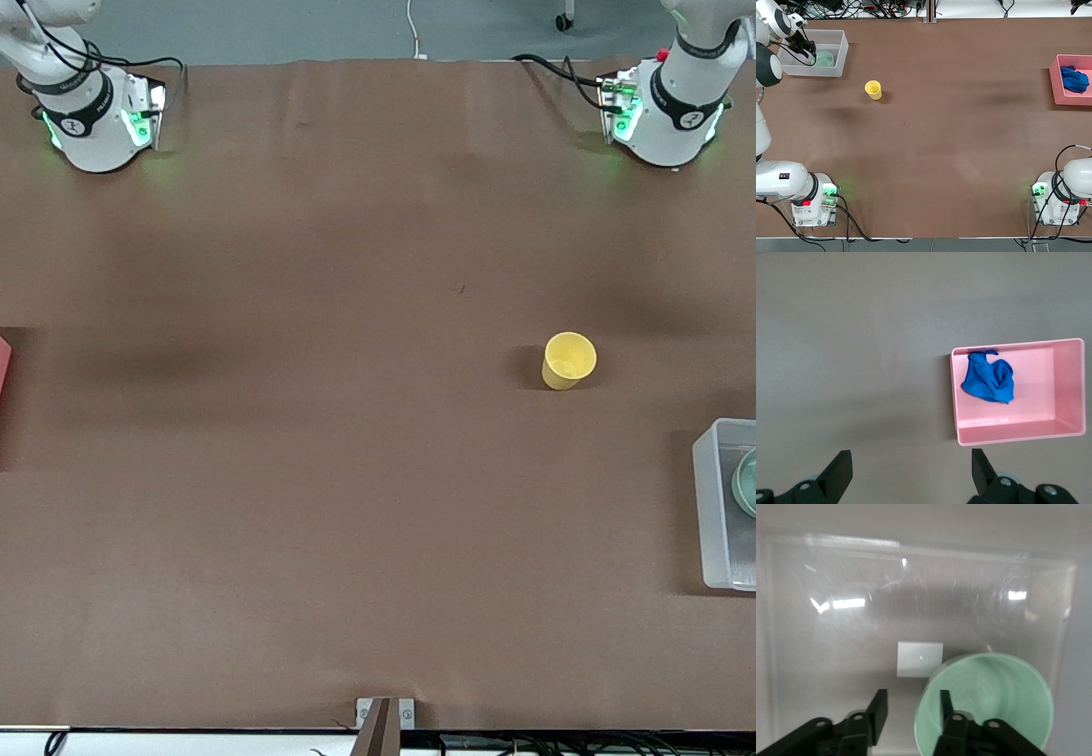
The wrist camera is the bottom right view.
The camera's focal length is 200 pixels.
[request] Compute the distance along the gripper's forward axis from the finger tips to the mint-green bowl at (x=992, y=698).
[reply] 5.9 centimetres
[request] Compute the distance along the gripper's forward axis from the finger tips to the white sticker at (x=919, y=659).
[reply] 4.9 centimetres
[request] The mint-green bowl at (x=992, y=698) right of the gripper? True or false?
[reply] True
